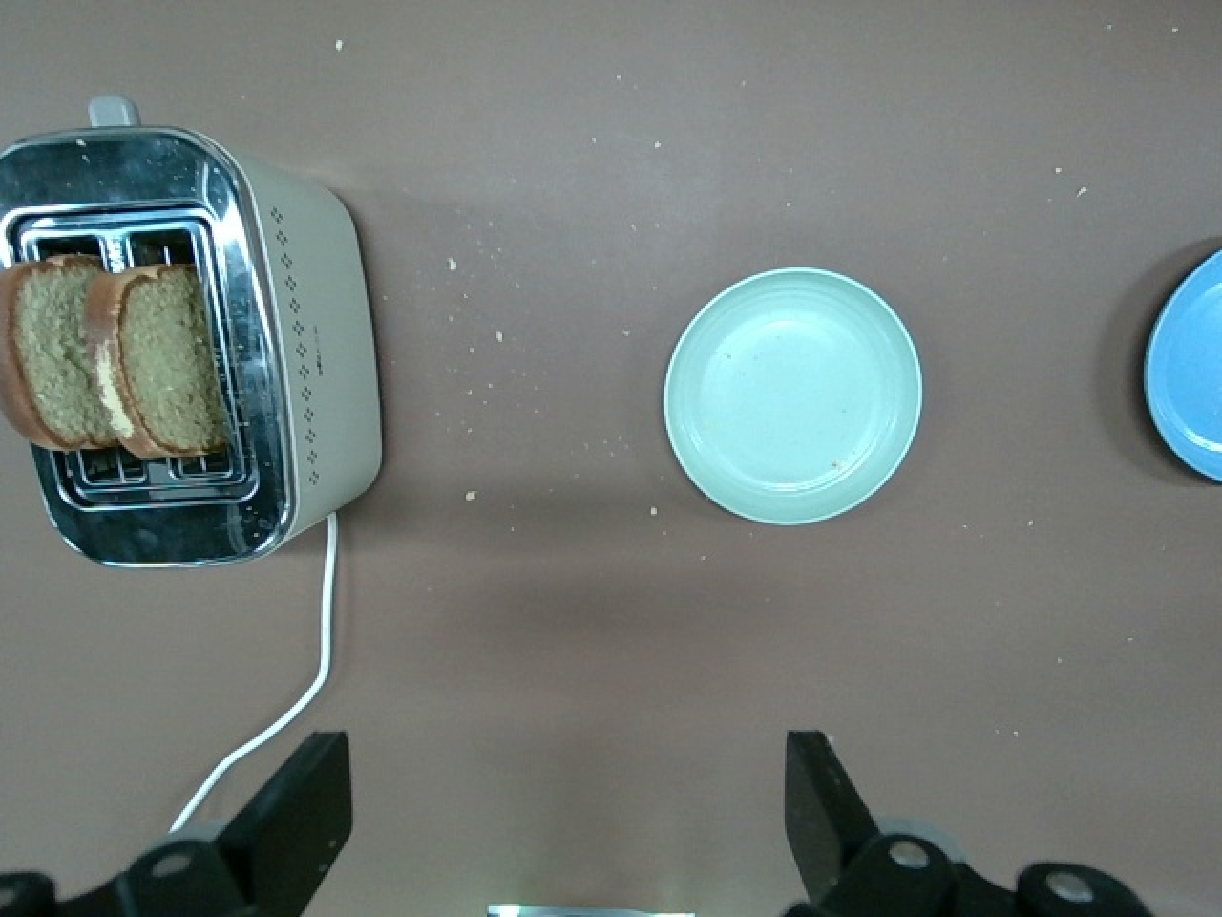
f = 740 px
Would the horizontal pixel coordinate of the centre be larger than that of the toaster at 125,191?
yes
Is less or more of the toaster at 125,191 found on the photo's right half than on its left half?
less
